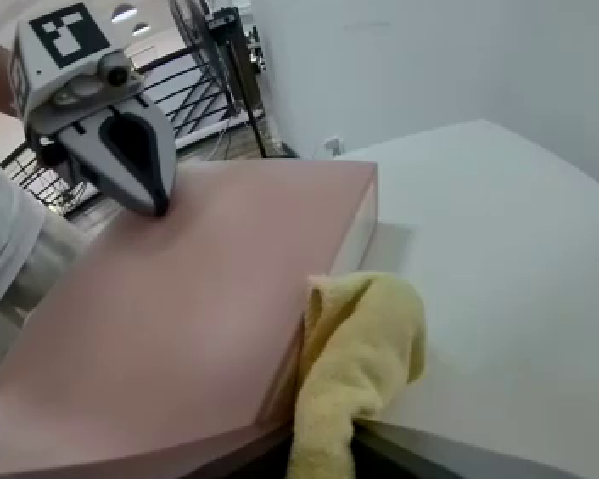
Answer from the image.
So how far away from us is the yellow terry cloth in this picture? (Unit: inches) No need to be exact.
~3 in.
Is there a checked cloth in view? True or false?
False.
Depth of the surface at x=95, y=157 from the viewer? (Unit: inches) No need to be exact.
~7 in.
